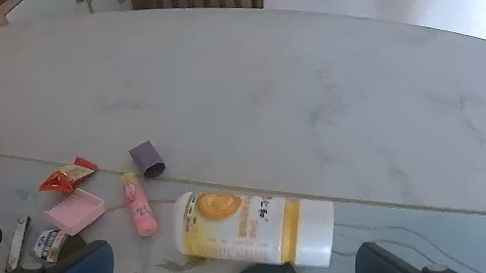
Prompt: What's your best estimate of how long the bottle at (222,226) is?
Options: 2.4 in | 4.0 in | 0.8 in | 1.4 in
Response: 4.0 in

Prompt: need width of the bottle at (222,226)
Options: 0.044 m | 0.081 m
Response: 0.044 m

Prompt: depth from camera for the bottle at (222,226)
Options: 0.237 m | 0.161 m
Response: 0.237 m

